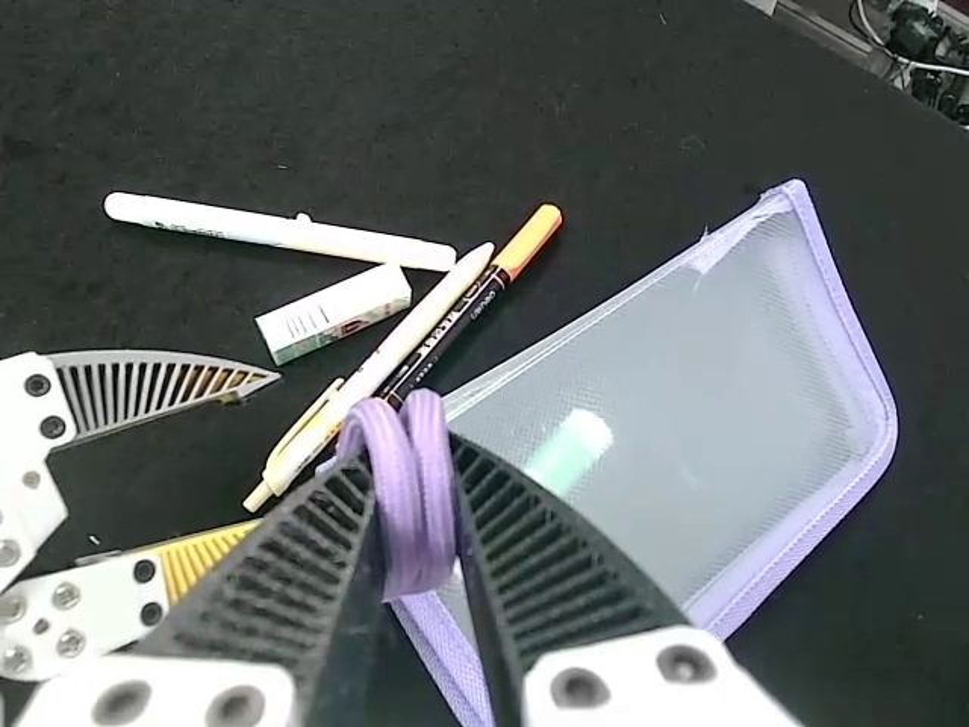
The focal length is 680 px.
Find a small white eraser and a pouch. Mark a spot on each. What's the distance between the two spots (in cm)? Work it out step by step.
Small white eraser: at (332, 314), depth ≈ 26.9 cm
Pouch: at (712, 393), depth ≈ 28.6 cm
Offset across the image ≈ 15.8 cm
Depth offset = 28.6 - 26.9 = 1.7 cm
Straight-line distance = √(offset across the image² + depth offset²) = √(15.8² + 1.7²) = 15.9 cm
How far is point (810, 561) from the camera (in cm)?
26.6
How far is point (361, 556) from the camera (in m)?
0.104
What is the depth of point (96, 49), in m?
0.328
